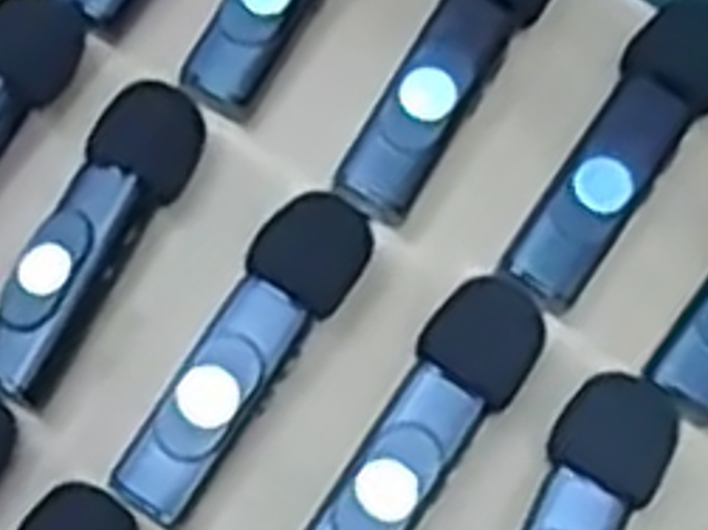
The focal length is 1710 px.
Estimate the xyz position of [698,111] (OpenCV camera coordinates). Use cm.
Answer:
(6.3, -2.8, 32.2)

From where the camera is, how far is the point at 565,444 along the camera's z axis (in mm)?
302

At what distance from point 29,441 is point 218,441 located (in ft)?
0.121

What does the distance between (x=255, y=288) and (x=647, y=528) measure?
8.1 centimetres

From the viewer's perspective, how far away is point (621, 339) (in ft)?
1.040

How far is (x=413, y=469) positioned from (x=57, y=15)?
0.110m

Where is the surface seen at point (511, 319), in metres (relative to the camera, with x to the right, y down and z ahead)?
(0.028, 0.010, 0.308)

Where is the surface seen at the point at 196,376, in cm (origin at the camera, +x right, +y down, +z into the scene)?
(-2.7, 1.9, 29.6)

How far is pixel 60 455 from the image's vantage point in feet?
1.014

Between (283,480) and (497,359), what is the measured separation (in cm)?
4.4

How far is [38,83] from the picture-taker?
0.319 metres

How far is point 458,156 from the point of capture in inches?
12.96

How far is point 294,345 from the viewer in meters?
0.305

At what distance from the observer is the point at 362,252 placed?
31.1 centimetres

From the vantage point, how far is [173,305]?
31.9 centimetres

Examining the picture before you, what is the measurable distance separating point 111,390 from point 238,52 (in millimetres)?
68

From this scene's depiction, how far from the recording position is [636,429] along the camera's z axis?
11.89 inches
